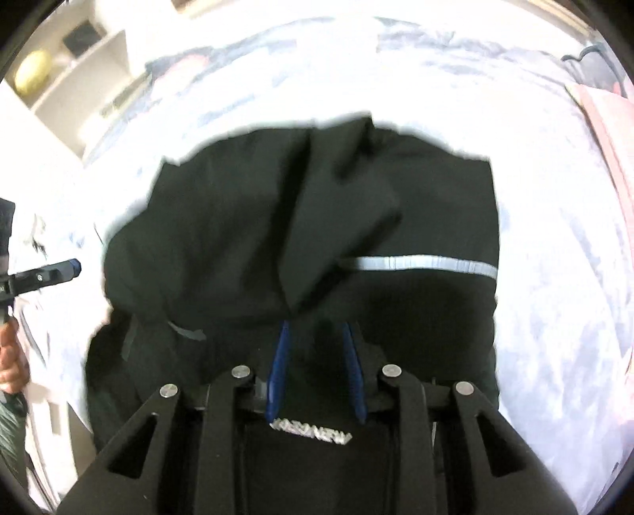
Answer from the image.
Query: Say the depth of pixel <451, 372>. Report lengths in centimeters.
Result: About 13.6 centimeters.
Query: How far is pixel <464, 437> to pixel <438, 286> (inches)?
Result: About 5.1 inches.
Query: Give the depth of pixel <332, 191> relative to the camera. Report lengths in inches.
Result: About 7.1 inches.
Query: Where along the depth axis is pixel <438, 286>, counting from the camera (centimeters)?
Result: About 16.2 centimeters.
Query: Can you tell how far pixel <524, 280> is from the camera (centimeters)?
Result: About 18.5 centimeters.
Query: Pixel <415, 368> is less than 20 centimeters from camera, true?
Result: Yes.
